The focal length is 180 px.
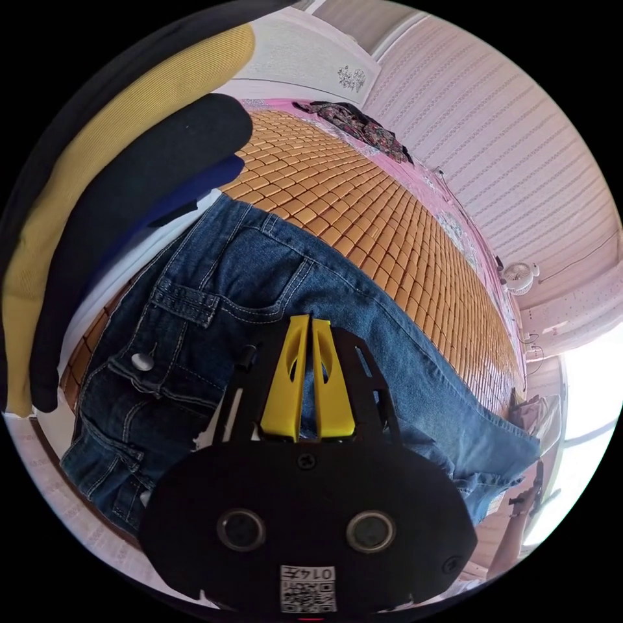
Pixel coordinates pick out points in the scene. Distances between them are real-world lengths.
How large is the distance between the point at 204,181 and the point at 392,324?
244 mm

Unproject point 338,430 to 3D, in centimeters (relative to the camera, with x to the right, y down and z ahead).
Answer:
(0.9, 4.2, 6.0)

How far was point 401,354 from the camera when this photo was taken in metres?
0.213

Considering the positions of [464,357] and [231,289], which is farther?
[464,357]

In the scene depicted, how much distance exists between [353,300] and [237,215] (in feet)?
0.526

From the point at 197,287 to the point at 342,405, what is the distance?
147 millimetres

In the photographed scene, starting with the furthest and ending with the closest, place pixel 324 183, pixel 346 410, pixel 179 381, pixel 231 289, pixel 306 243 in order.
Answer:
pixel 324 183, pixel 306 243, pixel 231 289, pixel 179 381, pixel 346 410

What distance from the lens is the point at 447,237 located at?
49.9cm

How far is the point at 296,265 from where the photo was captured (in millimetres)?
184

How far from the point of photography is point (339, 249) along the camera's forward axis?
24.2 cm

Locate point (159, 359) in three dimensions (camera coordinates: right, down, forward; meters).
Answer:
(-0.121, 0.033, 0.110)

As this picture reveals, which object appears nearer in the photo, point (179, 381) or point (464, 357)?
point (179, 381)

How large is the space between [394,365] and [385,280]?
0.129 m

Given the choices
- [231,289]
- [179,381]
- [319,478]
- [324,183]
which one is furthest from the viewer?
[324,183]

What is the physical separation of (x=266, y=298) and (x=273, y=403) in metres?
0.110

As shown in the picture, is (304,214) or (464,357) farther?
(464,357)

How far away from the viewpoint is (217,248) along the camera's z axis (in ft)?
0.515

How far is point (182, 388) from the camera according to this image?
11.1cm

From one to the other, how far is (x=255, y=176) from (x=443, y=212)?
2.654 feet

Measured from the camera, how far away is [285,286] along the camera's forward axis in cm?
17.2

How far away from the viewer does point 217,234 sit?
0.161 meters

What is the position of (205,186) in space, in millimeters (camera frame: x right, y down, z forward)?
(-86, -103, 107)

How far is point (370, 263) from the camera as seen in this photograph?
0.851 ft
